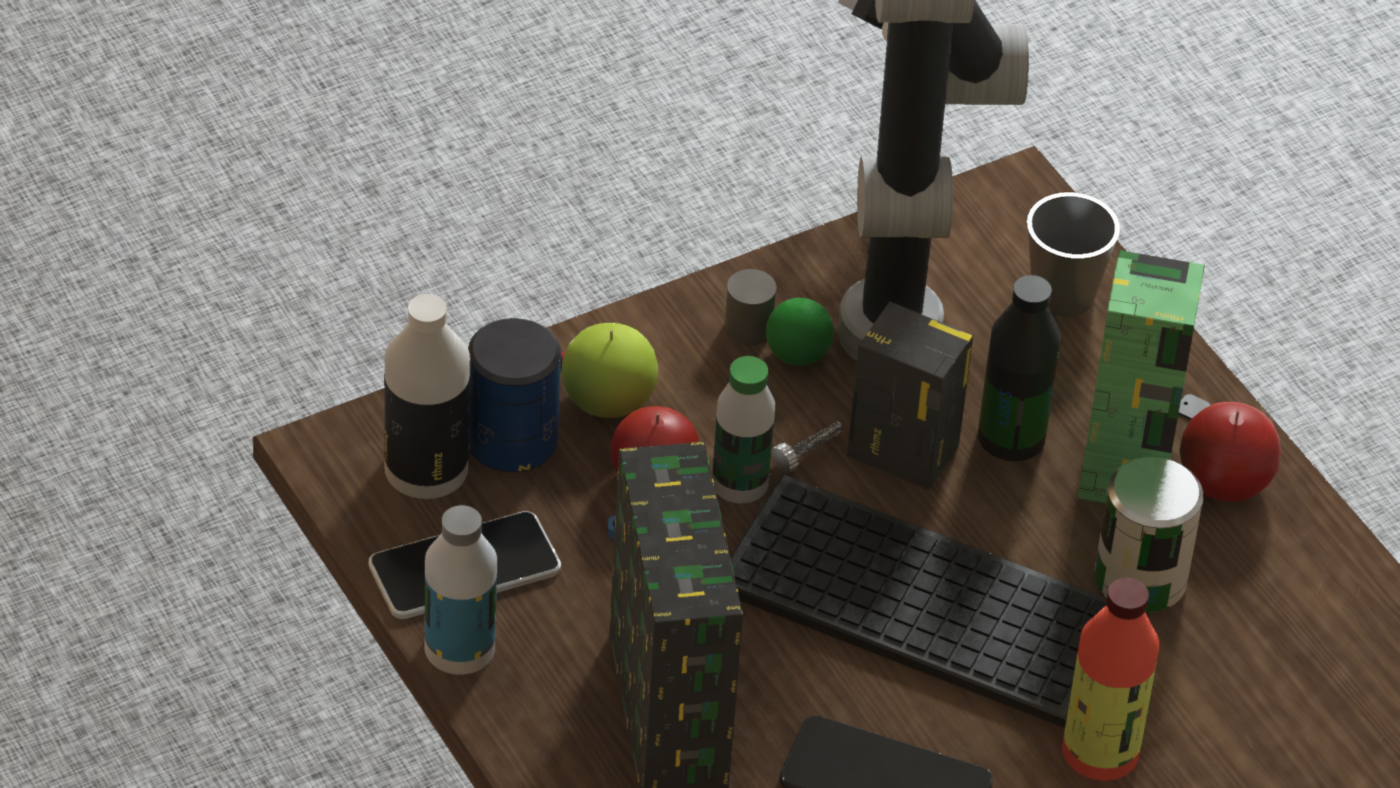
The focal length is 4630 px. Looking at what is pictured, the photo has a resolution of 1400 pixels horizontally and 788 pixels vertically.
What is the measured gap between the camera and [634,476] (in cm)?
344.0

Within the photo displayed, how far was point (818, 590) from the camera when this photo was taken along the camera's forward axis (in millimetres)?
3639

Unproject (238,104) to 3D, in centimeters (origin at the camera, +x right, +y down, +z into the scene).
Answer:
(-48.7, -30.6, 488.1)

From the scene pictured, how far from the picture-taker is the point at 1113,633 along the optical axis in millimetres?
3436

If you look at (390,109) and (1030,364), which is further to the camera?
(390,109)

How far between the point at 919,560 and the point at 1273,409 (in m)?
1.07

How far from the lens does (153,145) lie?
483.2 centimetres

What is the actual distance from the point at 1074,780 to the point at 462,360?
57.8 centimetres

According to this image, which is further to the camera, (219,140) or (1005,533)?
(219,140)

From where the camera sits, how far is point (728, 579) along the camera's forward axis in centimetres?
337.5

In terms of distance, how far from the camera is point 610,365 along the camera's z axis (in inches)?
146.61

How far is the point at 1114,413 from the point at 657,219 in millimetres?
1208

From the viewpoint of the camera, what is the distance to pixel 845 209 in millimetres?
4816

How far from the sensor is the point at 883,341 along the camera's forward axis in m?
3.67

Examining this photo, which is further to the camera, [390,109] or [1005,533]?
[390,109]

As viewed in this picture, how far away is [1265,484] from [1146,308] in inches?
8.61

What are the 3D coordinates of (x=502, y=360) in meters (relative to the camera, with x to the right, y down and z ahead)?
(-0.156, -0.027, 3.662)

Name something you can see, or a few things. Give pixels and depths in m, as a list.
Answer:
- bottle [744,433]: 3.658 m
- bolt [791,454]: 3.728 m
